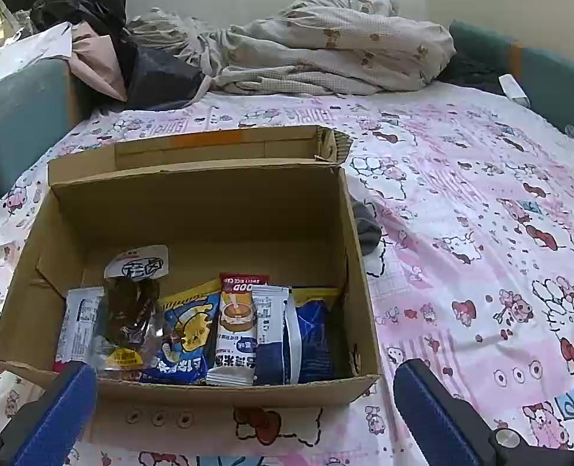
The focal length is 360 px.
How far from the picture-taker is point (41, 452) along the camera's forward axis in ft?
0.197

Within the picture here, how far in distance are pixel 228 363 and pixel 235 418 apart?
0.057 meters

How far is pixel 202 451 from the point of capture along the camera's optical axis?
0.794ft

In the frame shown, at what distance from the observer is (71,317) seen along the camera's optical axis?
0.294m

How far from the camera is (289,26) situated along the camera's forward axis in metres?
0.969

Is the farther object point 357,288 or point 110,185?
point 110,185

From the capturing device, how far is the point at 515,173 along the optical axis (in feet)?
1.945

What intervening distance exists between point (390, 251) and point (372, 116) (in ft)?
1.547

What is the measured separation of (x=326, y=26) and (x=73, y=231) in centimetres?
88.6

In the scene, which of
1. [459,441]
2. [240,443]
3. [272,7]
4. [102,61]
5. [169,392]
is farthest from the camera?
[272,7]

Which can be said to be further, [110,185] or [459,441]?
[110,185]

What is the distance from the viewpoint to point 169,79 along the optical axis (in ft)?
2.968

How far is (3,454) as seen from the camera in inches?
1.98

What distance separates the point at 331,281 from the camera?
1.150 feet

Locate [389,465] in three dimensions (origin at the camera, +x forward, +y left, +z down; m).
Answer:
(0.229, -0.084, 0.174)

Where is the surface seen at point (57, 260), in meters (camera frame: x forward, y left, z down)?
(0.306, 0.225, 0.024)

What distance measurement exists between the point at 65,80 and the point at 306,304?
2.862 ft

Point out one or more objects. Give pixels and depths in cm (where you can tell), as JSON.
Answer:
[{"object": "white bar", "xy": [238, 329], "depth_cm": 27.5}, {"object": "brown pastry pack", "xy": [128, 314], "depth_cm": 29.4}, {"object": "dark blue bag", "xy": [309, 332], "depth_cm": 27.4}, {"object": "pink cartoon-print sheet", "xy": [523, 281], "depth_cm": 36.3}, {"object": "teal headboard cushion", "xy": [564, 97]}, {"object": "open cardboard box", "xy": [200, 198], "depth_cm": 33.2}]
